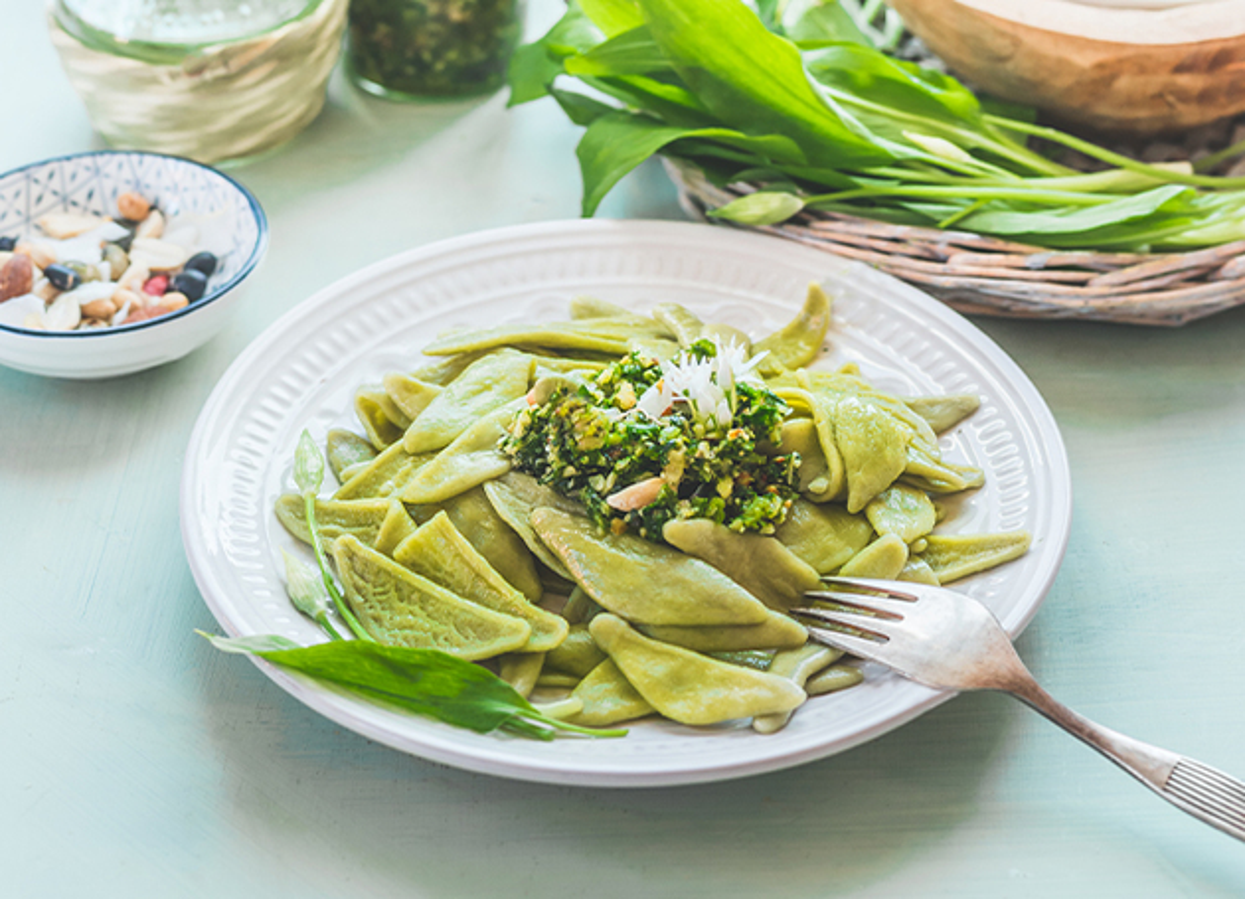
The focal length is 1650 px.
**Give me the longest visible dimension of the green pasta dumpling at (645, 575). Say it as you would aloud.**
seven centimetres

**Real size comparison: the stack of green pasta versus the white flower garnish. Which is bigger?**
the stack of green pasta

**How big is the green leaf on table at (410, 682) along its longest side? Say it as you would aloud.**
eleven centimetres

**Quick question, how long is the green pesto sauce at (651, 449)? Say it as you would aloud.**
nine centimetres

